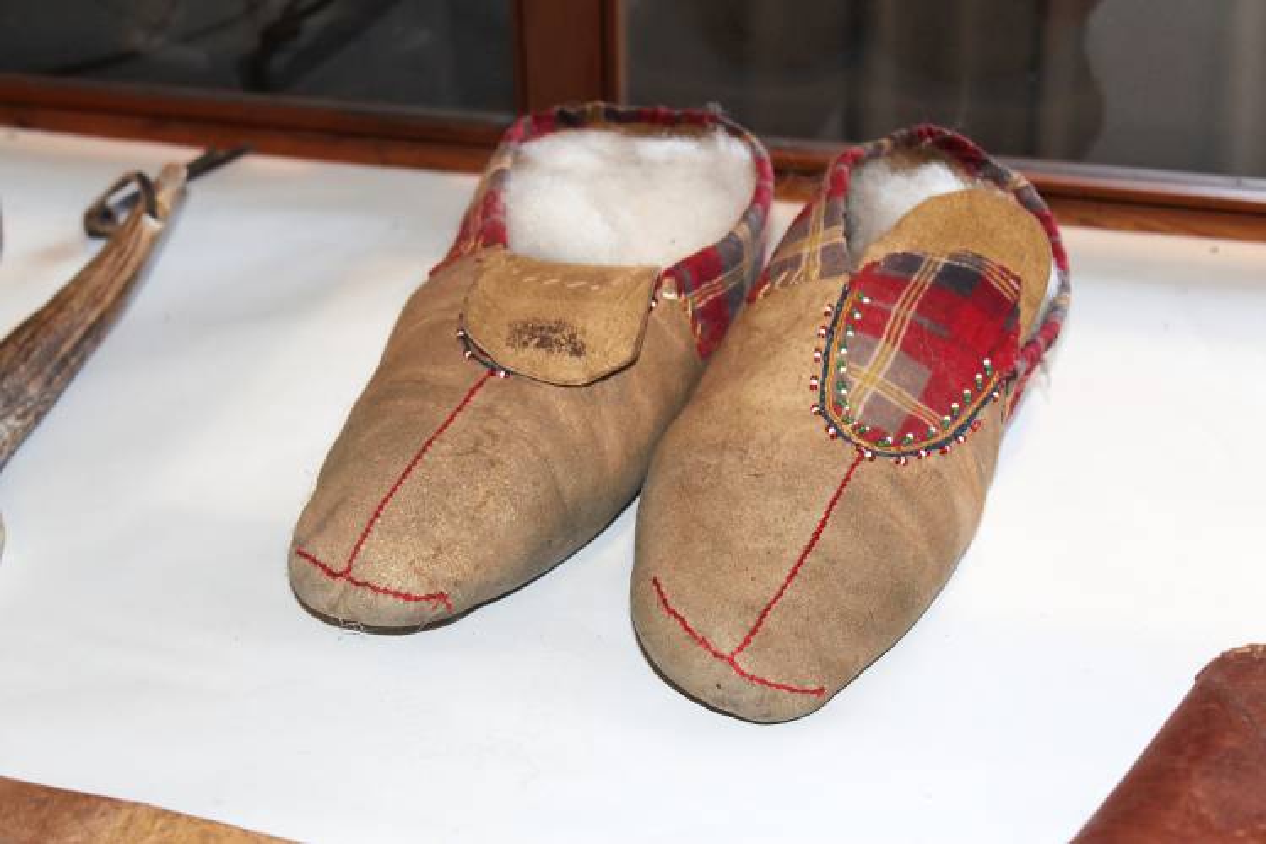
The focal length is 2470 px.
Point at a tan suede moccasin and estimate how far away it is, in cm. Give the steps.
Location: (844, 426)
Opposite edges: (708, 704), (986, 157)
Size in pixels = √((986 − 708)² + (704 − 157)²) = 614 px
Actual size ≈ 20.0 cm
Distance = focal length × actual size ÷ size in pixels = 2470 × 20.0 ÷ 614 = 80.5 cm
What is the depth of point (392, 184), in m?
1.121
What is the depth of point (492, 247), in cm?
87.8
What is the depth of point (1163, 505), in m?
0.875
